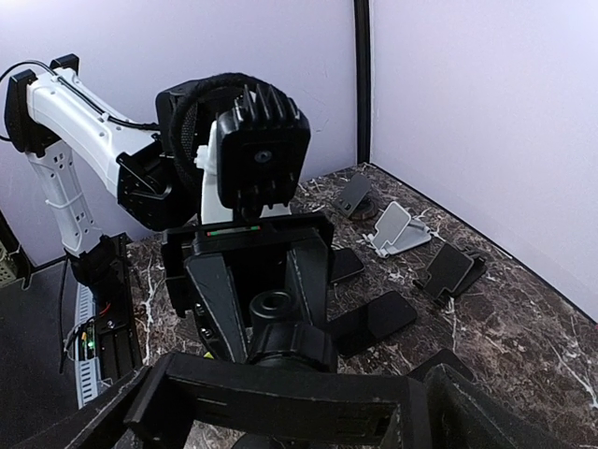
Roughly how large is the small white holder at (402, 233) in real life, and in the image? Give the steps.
Physical span ≈ 9.6 cm
Edge pixels: (381, 257), (412, 218)
Span in pixels = √((412 - 381)² + (257 - 218)²) = 50 px
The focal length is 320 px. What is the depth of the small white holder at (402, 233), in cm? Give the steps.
Distance from the camera = focal length · physical span / span in pixels = 320 · 9.6 / 50 = 61.4 cm
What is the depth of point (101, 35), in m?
0.49
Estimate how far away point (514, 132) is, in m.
0.49
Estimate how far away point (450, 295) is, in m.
0.50
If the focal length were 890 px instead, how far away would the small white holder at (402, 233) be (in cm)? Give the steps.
Distance from the camera = focal length · physical span / span in pixels = 890 · 9.6 / 50 = 170.9 cm
